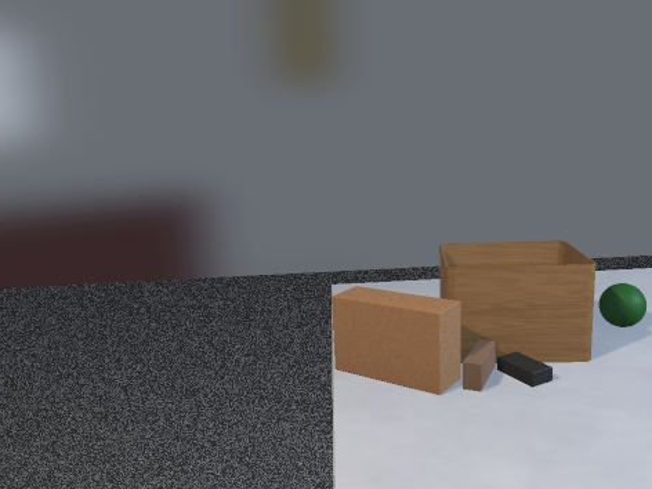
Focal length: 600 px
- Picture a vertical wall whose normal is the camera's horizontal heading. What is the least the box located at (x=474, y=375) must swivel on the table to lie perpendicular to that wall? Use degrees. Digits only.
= 28
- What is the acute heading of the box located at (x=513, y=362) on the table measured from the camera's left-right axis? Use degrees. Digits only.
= 65
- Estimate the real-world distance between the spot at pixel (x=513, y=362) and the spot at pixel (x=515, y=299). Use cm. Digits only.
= 8.3
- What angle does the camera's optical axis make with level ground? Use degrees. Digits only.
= 11
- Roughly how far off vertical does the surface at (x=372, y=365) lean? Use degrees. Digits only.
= 0
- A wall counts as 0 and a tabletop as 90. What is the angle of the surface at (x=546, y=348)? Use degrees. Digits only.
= 0
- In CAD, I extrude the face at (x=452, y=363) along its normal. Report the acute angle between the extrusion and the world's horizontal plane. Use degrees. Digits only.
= 0
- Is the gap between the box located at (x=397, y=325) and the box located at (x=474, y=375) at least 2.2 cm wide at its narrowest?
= No
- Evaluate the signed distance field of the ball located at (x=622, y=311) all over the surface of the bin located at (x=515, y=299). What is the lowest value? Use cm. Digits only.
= 5.1
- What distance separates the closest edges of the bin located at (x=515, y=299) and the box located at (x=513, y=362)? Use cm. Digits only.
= 0.6
